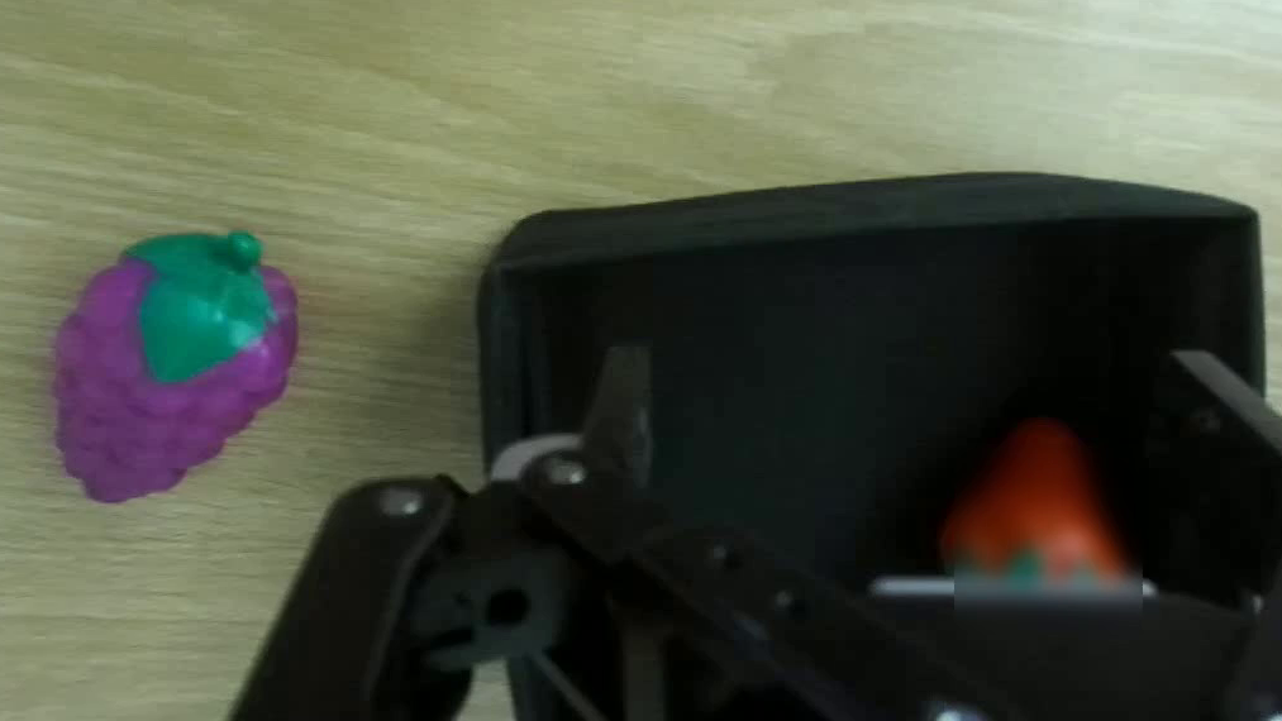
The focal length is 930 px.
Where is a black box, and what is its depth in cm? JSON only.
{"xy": [887, 205], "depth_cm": 21.4}
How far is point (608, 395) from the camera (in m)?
0.14
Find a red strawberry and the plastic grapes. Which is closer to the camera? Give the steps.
Red strawberry: pixel (1037, 505), depth ≈ 24.2 cm
Plastic grapes: pixel (163, 378), depth ≈ 20.3 cm
Compare the depths: 20.3 < 24.2
Closer: plastic grapes
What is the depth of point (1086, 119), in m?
0.26
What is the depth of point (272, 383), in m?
0.22
